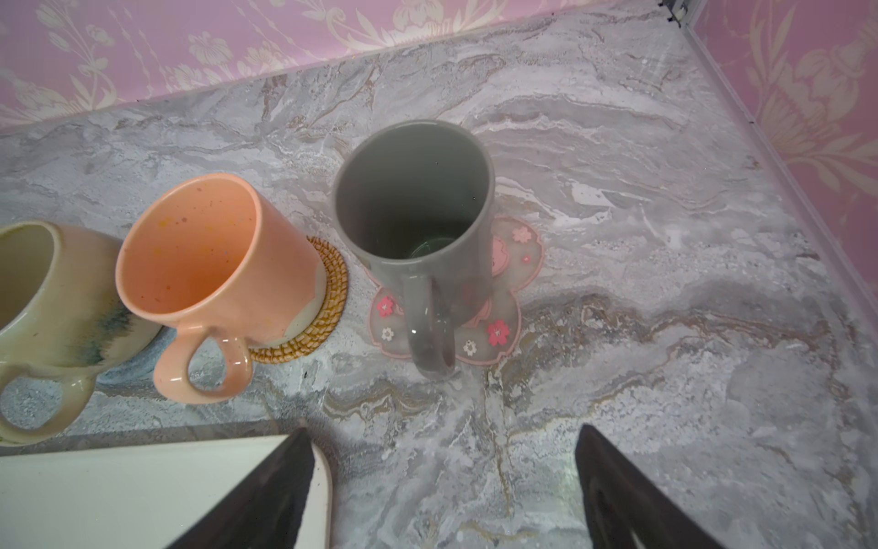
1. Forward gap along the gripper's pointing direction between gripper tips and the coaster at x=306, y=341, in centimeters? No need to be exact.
Roughly 13 cm
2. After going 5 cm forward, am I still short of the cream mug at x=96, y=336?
Yes
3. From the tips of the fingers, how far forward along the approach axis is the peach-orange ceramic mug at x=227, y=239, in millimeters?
Roughly 154 mm
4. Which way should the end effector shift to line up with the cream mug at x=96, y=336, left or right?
Left
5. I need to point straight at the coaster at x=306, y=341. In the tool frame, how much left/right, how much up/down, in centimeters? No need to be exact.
Left: 10 cm, then down: 7 cm
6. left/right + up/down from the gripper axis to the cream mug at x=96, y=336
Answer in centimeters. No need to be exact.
Left: 23 cm, then down: 5 cm
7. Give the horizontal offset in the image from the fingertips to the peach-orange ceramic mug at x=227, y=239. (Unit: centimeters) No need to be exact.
Left: 16 cm
